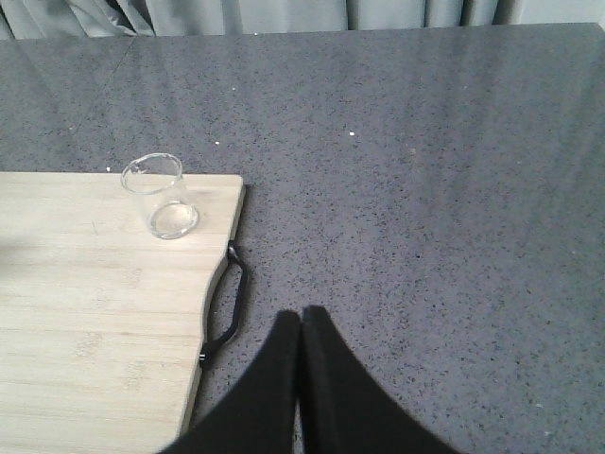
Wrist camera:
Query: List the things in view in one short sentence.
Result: There is a clear cup, a light wooden board with a black handle, a speckled grey surface and a dark gripper tip.
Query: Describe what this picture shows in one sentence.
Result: A clear cup stands on a light wooden board with a black handle, which lies on a speckled dark grey surface, with a dark gripper tip at the bottom of the view.
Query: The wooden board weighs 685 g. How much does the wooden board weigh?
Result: 685 g
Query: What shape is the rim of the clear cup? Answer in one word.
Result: Round
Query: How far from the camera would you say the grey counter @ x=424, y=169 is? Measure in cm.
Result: 47.3
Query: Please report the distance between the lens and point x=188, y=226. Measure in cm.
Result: 41.2
